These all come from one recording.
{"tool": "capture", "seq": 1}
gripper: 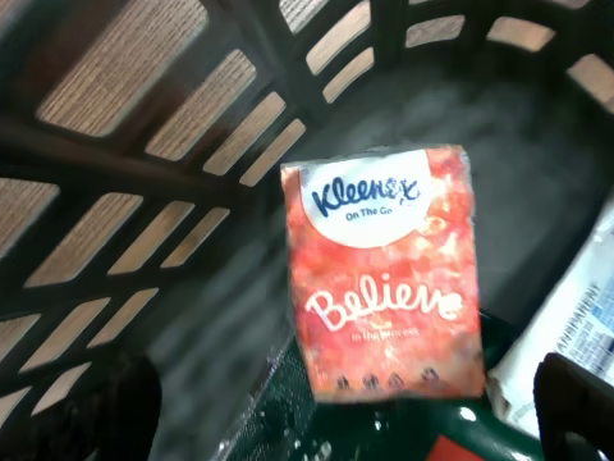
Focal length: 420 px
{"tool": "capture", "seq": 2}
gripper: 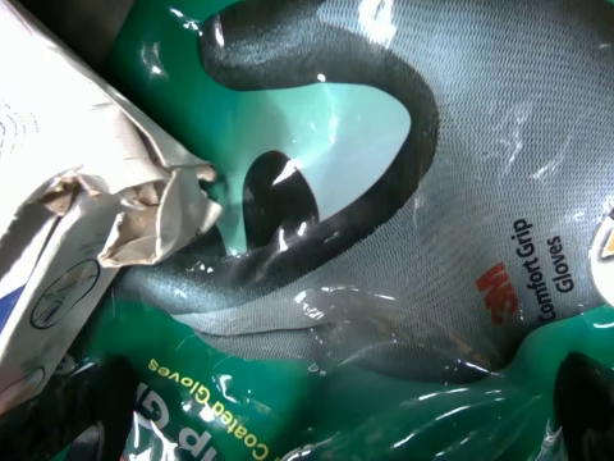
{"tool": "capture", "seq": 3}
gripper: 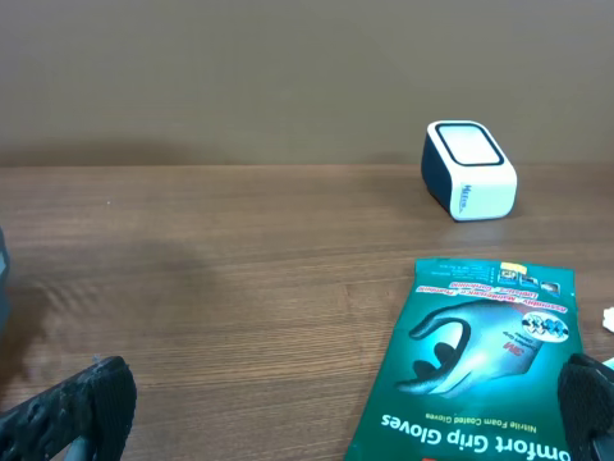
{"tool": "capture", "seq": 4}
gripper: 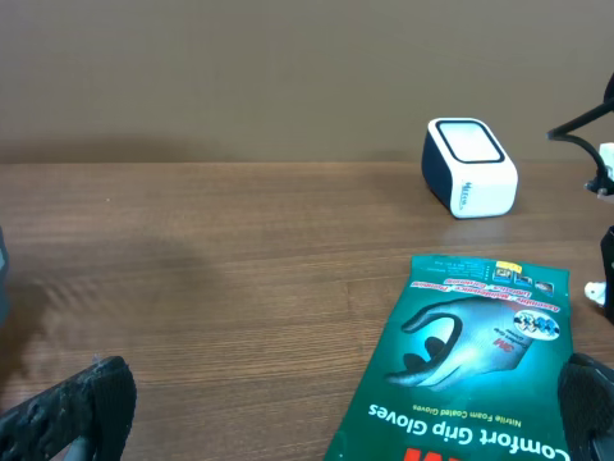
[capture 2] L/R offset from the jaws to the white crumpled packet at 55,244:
Left 51 millimetres.
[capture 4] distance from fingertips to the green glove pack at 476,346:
219 millimetres.
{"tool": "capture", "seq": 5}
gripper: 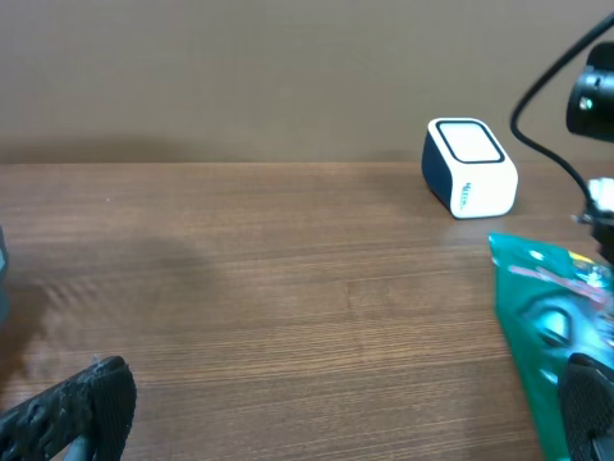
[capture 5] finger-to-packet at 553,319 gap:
312 millimetres.
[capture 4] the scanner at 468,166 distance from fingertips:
423 millimetres.
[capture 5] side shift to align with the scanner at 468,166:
Right 137 millimetres.
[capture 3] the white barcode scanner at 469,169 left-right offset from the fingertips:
Right 141 millimetres.
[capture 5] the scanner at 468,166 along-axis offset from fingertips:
393 millimetres.
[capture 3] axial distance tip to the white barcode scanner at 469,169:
401 millimetres.
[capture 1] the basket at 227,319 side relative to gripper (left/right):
Left.
